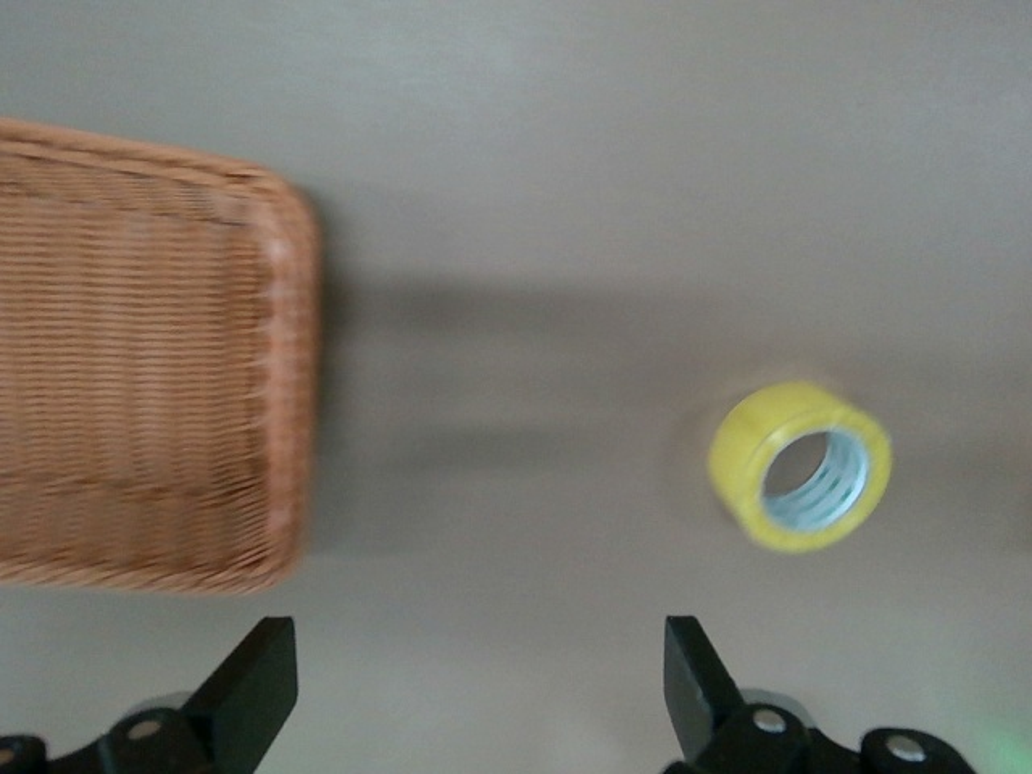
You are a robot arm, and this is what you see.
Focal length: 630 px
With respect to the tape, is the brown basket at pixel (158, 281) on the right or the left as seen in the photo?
left
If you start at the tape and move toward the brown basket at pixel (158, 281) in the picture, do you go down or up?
up
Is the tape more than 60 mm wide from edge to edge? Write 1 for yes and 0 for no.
1
